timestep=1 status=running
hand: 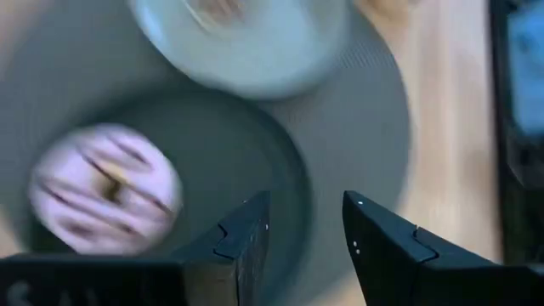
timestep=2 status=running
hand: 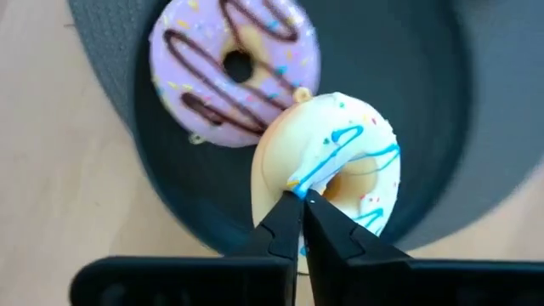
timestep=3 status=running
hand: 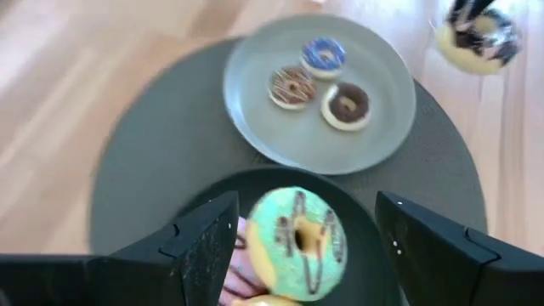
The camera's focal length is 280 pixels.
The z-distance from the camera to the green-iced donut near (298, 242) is 195 millimetres.
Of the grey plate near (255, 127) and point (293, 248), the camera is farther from the grey plate near (255, 127).
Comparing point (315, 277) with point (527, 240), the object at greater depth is point (527, 240).
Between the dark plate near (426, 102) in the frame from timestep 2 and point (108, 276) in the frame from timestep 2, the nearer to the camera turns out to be point (108, 276) in the frame from timestep 2.
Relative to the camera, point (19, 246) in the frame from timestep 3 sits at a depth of 232 millimetres.
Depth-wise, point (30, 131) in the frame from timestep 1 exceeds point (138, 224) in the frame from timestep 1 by 32 millimetres.
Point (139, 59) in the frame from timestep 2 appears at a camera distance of 155 millimetres.
